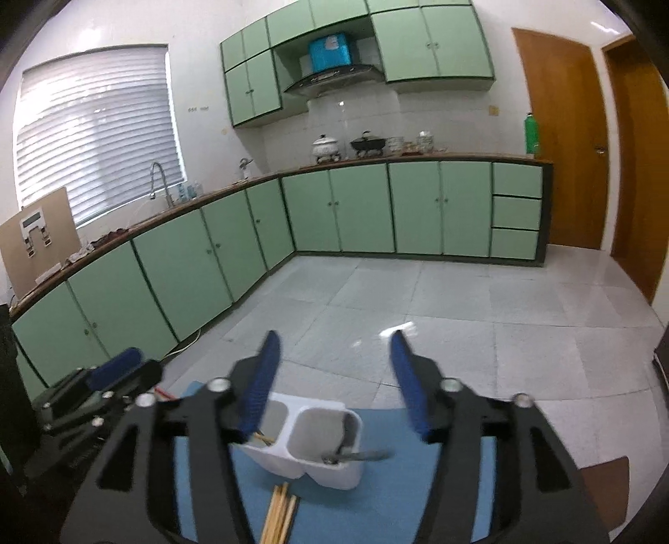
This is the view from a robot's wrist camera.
**Is it the spot at pixel (x=338, y=202) or the spot at pixel (x=301, y=458) that's closer to the camera?**
the spot at pixel (x=301, y=458)

**The spot at pixel (x=260, y=314) is how far from the spot at pixel (x=508, y=311)? I need it in meters.**
around 1.50 meters

**Please tell me whether the spoon or the spot at pixel (x=518, y=124) is farther from the camera. If it isn't there, say "null".**
the spot at pixel (x=518, y=124)

**The spot at pixel (x=456, y=154) is how far from the grey tiled floor at pixel (x=460, y=301)? I need it in meters. If it isn't there, say "null".**
around 0.99 meters

